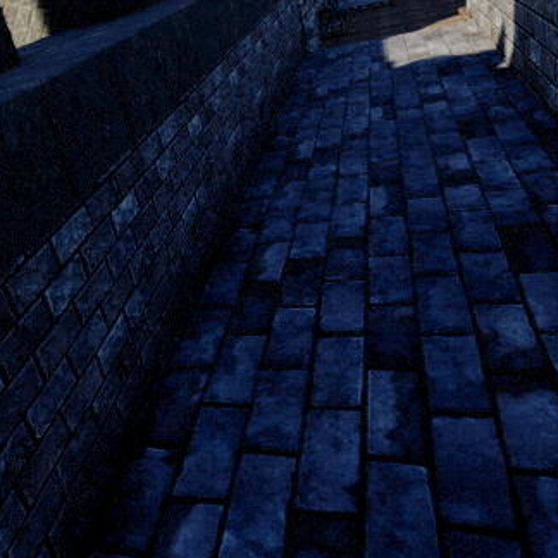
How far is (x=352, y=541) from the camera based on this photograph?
7.23ft

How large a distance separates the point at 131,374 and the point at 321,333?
3.53ft

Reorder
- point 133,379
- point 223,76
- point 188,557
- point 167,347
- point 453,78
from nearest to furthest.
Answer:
point 188,557, point 133,379, point 167,347, point 223,76, point 453,78

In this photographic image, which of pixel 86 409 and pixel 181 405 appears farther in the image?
pixel 181 405

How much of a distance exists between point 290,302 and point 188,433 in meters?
1.09

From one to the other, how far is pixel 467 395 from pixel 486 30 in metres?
6.79

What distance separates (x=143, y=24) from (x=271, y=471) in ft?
8.30

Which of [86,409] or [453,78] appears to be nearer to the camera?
[86,409]

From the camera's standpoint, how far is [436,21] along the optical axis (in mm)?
11824

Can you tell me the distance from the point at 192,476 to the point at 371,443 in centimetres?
78

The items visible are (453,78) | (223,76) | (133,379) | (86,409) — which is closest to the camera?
(86,409)

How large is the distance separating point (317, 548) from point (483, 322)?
1.47 metres

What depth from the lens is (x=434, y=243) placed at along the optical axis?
3.74 m

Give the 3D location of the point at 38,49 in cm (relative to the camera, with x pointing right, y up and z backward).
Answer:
(-158, 151, -328)

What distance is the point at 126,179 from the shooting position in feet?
9.06

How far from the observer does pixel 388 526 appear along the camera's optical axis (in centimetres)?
222

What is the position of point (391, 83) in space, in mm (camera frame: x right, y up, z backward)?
(1383, 2488, -7024)

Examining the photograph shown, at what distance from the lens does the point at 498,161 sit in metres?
4.59

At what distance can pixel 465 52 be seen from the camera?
7.60 meters

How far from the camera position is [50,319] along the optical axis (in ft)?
6.88

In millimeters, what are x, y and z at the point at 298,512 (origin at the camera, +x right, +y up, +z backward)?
(55, -901, -2326)

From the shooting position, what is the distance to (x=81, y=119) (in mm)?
2340

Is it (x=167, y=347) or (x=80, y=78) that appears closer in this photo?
(x=80, y=78)
